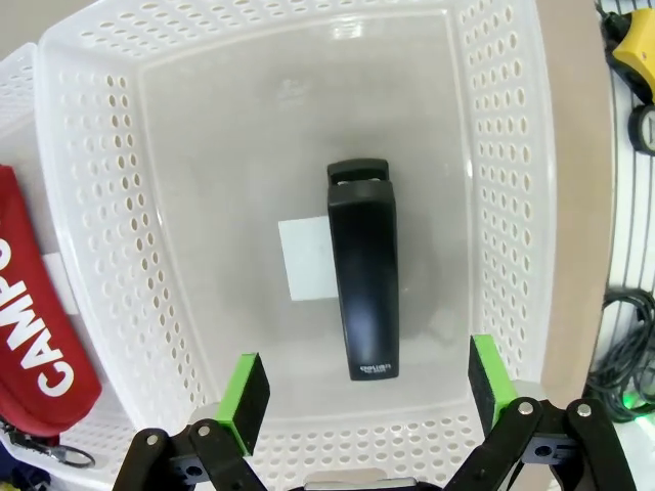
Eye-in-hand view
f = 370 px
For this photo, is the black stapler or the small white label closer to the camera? the black stapler
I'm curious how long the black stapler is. approximately 12 centimeters
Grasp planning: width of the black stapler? approximately 3 centimeters
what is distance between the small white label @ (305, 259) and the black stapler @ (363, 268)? approximately 6 centimeters
